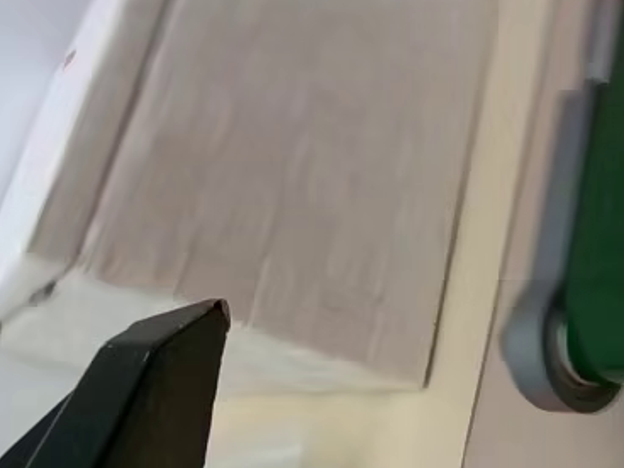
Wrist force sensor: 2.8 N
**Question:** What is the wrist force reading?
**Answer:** 2.8 N

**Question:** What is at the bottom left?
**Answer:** It is a black, angular part, probably one of the gripper's fingers.

**Question:** Which of the point at pixel (x=551, y=365) and the spot at pixel (x=134, y=385) is at the front, depth-wise?
**Answer:** The spot at pixel (x=134, y=385).

**Question:** Is it the spot at pixel (x=438, y=236) or the spot at pixel (x=206, y=199) that's closer to the camera?
**Answer:** The spot at pixel (x=206, y=199).

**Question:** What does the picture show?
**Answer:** A blurry, tilted close-up of a beige panel with pale edges, a black angular part at the lower left, and a green object with a grey rounded edge at the right.

**Question:** What distance separates the spot at pixel (x=122, y=39) from the camera? A rough figure will do.
**Answer:** 277 millimetres.

**Question:** Which of these two is further from the camera: the spot at pixel (x=436, y=24), the spot at pixel (x=209, y=39)?
**Answer:** The spot at pixel (x=436, y=24).

